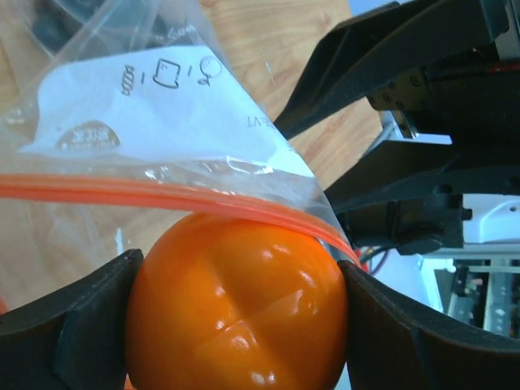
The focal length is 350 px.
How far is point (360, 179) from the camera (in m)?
0.220
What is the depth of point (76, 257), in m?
0.215
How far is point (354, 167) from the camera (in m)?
0.232
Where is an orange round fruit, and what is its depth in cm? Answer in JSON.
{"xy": [237, 326], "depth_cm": 9.7}
